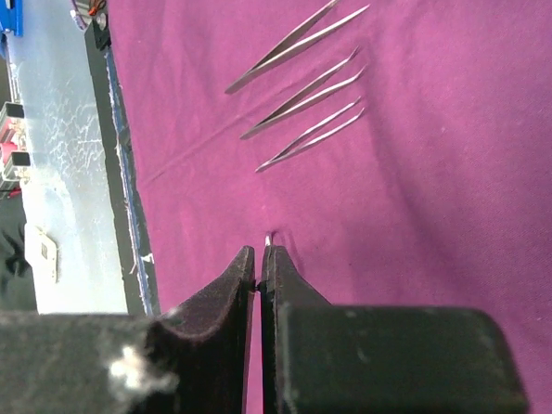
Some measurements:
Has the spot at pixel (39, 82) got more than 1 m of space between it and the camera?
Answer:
no
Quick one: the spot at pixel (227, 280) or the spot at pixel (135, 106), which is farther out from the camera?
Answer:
the spot at pixel (135, 106)
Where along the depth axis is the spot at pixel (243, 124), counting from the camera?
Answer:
0.29 m
